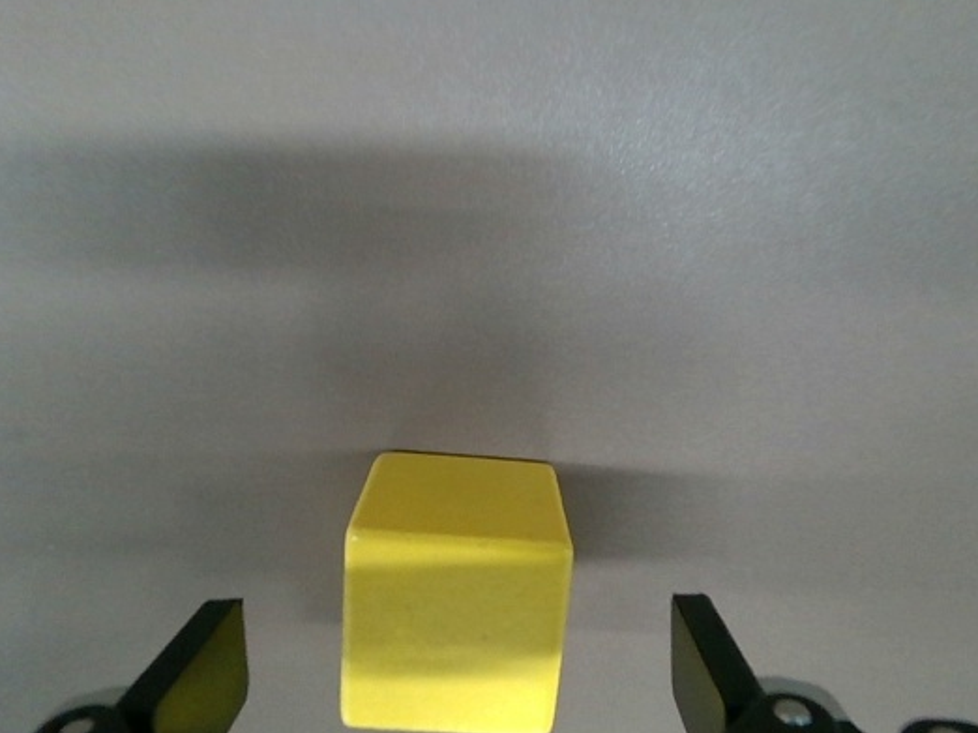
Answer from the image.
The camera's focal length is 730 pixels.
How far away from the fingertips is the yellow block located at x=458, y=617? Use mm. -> Measured from the fingertips, the yellow block located at x=458, y=617 is 4 mm away.
